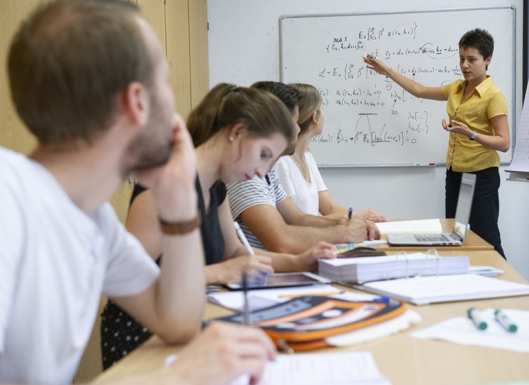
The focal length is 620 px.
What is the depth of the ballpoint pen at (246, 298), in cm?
103.8
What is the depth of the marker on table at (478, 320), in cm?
115.4
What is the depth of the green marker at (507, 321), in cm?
114.3
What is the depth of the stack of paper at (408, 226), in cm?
273.2
